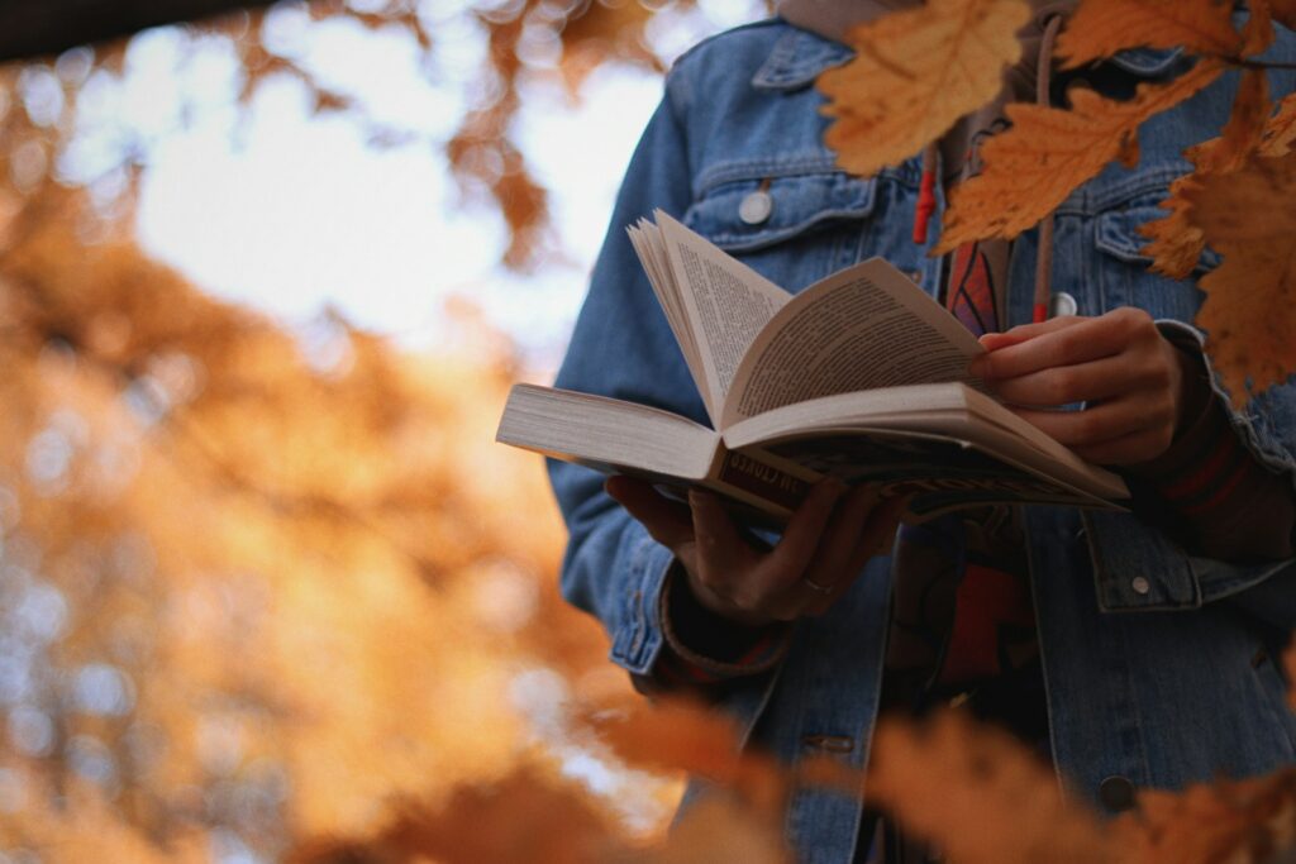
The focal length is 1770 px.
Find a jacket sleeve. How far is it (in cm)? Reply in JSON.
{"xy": [637, 376], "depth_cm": 80.3}
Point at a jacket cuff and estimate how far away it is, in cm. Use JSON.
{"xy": [641, 601], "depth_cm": 74.6}
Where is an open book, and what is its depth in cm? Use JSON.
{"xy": [808, 396], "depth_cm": 61.5}
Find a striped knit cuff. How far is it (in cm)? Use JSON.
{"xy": [710, 641], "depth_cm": 73.6}
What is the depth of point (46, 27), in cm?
64.8
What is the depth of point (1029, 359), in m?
0.616
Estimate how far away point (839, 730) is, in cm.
72.4
